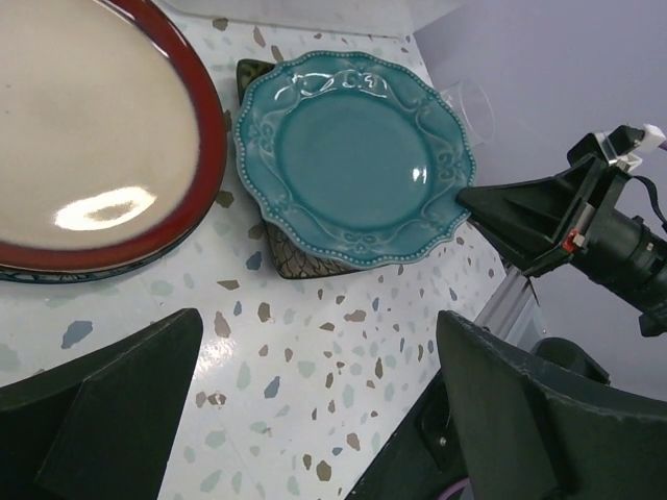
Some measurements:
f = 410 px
How far away does point (477, 353) sit from the point where this was shot, in inches?
4.1 inches
Estimate the camera's range to point (489, 254). Report lengths in inches.
24.9 inches
Report the point-to-point distance between point (488, 474) and point (324, 372). Report lengths in inches.
10.7 inches
If I'm looking through this camera, how far away is point (324, 372), in inches?
14.3 inches
Verify: point (488, 474) has smaller depth from the camera than point (287, 225).
Yep
How far back from the lens is point (515, 88), in inches?
23.4 inches
does point (51, 254) exceed 5 inches in distance from the camera
Yep
